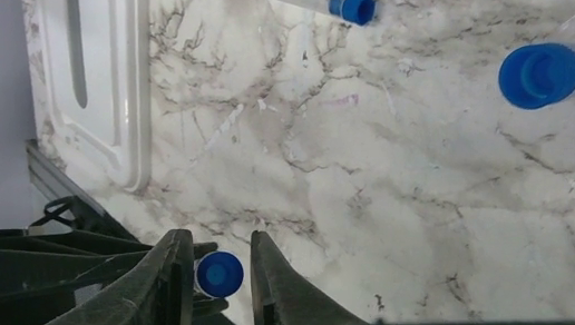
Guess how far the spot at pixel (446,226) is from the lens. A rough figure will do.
221 millimetres
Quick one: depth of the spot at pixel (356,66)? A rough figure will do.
240 millimetres
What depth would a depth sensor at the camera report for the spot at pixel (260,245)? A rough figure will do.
122 millimetres
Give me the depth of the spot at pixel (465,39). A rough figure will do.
200 millimetres
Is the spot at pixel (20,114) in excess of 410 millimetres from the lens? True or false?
True
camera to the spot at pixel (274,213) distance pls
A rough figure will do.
306 millimetres
